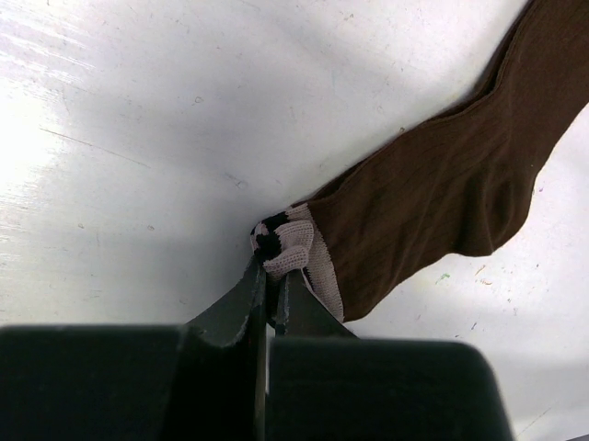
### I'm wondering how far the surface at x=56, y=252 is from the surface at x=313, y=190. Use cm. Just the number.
9.7

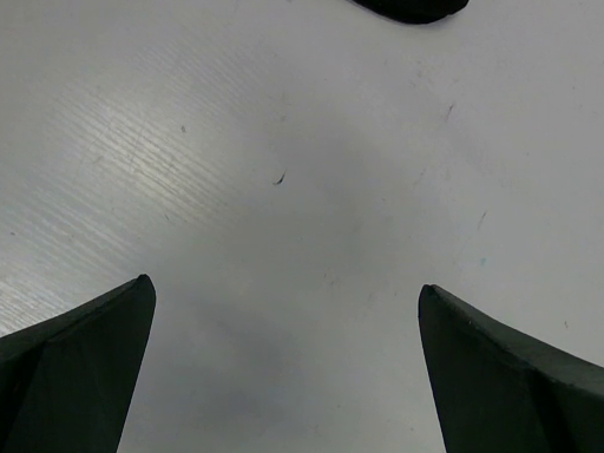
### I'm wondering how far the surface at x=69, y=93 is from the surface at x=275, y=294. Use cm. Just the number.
17.5

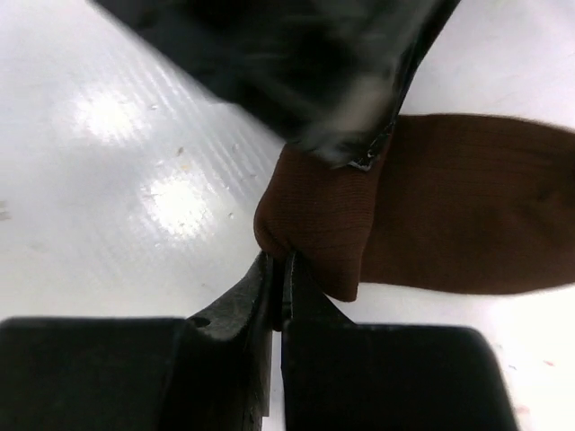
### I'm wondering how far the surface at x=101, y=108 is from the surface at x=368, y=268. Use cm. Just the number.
13.7

